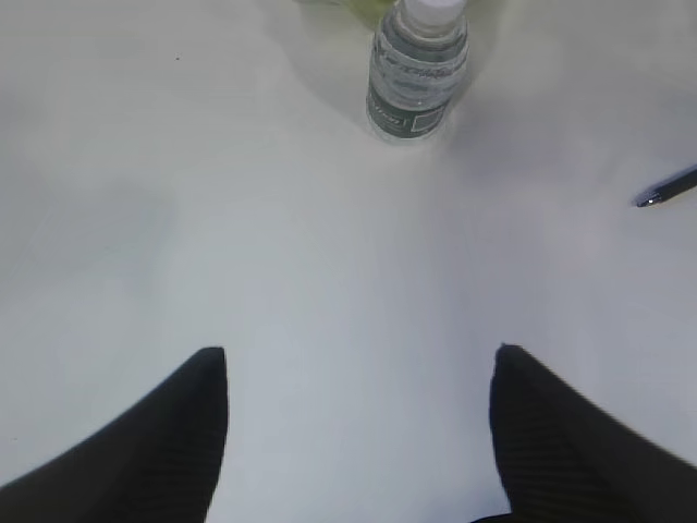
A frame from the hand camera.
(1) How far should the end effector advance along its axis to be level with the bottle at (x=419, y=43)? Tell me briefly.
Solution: The axial distance from the jaws to the bottle at (x=419, y=43) is 210 millimetres.
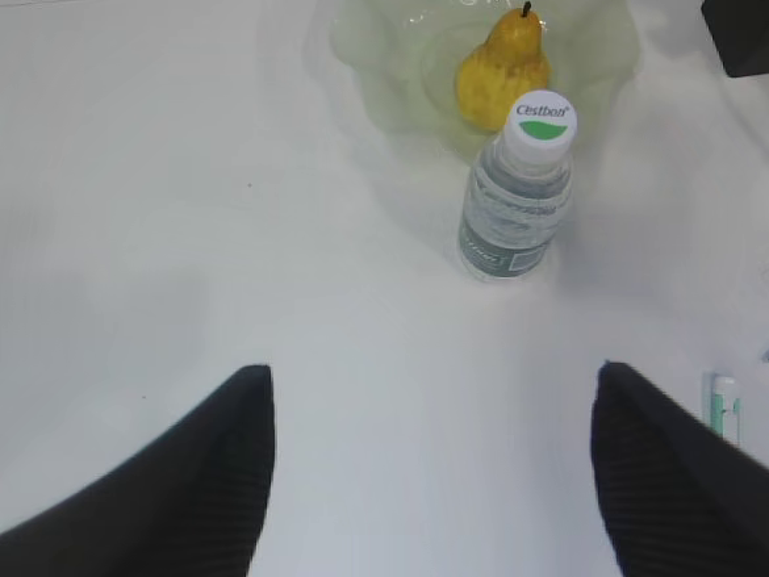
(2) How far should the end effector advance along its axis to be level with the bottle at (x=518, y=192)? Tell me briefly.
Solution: The axial distance from the jaws to the bottle at (x=518, y=192) is 221 millimetres.
